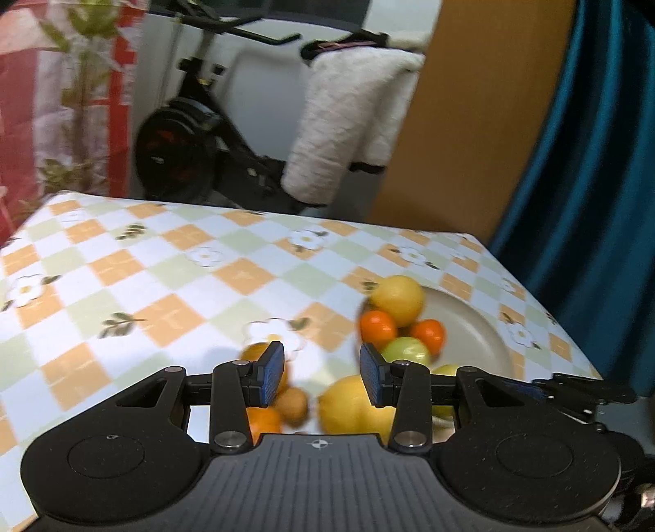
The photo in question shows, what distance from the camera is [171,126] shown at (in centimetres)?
100.7

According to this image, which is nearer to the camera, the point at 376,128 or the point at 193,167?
the point at 376,128

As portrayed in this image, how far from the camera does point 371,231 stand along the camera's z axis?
1.732 feet

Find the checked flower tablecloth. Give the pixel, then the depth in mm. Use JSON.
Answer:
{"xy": [163, 287], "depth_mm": 297}

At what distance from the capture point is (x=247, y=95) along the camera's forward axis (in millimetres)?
1171

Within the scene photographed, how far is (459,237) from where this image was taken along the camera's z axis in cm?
62.9

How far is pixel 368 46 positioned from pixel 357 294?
0.798 m

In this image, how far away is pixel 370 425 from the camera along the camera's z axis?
0.188 m

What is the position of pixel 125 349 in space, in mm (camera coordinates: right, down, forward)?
(-172, 63, 224)

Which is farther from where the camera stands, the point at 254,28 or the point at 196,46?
the point at 196,46

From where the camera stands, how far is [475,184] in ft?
2.047

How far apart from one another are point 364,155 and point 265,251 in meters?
0.558

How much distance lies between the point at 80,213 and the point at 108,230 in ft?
0.283

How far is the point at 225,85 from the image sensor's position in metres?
1.156

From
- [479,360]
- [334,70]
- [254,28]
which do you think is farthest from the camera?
[254,28]

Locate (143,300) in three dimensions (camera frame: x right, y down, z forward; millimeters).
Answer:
(-181, 24, 274)

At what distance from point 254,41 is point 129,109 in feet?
2.115

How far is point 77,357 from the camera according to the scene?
0.197 meters

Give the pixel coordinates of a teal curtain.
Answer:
(593, 164)
